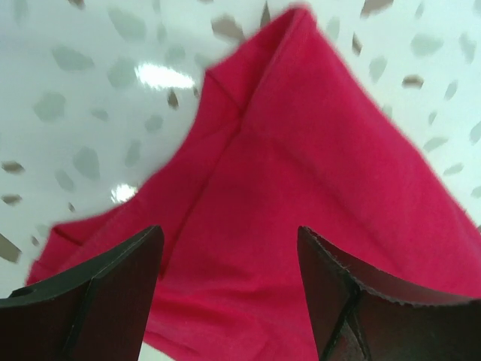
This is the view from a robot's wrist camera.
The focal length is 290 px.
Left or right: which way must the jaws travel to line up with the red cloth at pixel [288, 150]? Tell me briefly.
right
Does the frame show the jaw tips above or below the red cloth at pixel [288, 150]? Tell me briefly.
The jaw tips appear below the red cloth at pixel [288, 150] in the frame.
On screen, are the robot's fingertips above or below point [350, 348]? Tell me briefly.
In the picture, the robot's fingertips are above point [350, 348].
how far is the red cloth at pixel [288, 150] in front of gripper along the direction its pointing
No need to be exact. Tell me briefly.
Still 0.06 m.
